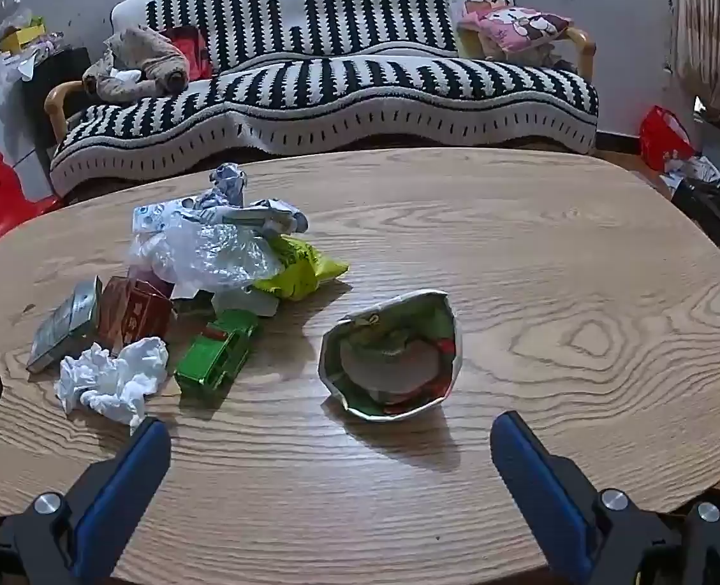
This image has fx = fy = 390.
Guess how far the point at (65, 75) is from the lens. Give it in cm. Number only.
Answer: 106.7
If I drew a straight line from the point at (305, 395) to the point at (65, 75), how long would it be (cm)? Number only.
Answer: 170.5
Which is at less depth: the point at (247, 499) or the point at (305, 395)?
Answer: point at (247, 499)
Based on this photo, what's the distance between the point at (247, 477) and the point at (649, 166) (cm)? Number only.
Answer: 236.4
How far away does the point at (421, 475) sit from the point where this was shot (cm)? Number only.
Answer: 20.3
